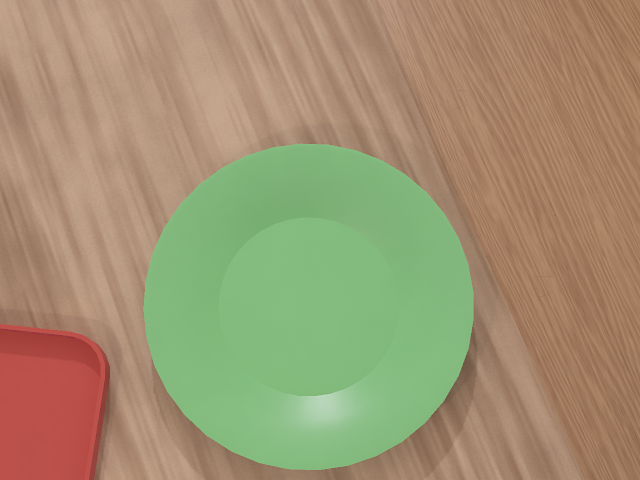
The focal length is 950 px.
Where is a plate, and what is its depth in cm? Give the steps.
Position in the image: (308, 306)
Edge pixels: (144, 307), (472, 307)
Size in pixels = 472 - 144 = 328 px
Actual size ≈ 16.2 cm
Depth = focal length * actual size / size in pixels = 950 * 16.2 / 328 = 46.9 cm
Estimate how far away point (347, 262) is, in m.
0.487
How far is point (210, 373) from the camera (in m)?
0.467
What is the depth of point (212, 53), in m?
0.517
